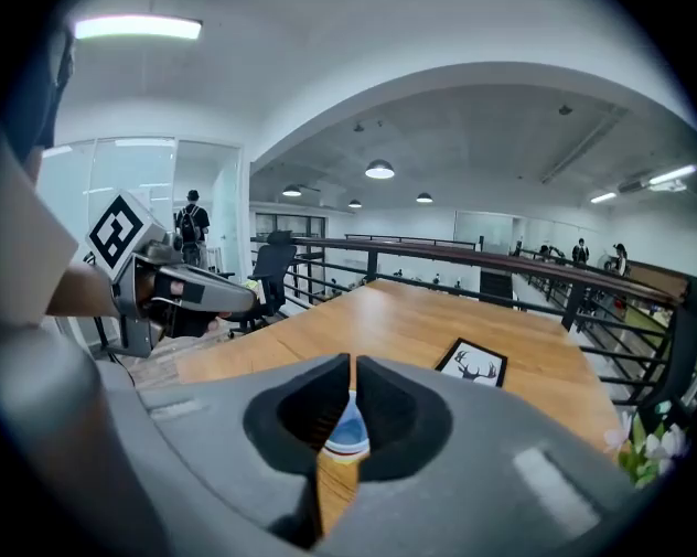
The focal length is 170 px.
**Question:** Estimate depth: the surface at (331, 122). [meters]
**Answer:** Around 1.26m

**Question:** Going by depth from the camera, is the surface at (439, 341) the nearer one relative to the surface at (479, 237)? Return a boolean.
**Answer:** True

**Question:** What's the distance from my viewpoint to the surface at (411, 285) (meters)?
**Answer:** Around 1.00m

**Question:** Identify the one closer to the camera: the surface at (243, 226) or the surface at (407, 342).
**Answer:** The surface at (407, 342)

**Question:** please estimate depth for the surface at (274, 276)
[meters]
**Answer:** Around 1.56m

**Question:** Estimate, in the real 3D scene, the distance from the surface at (411, 285) to the surface at (274, 276). [meters]
**Answer:** Around 1.26m

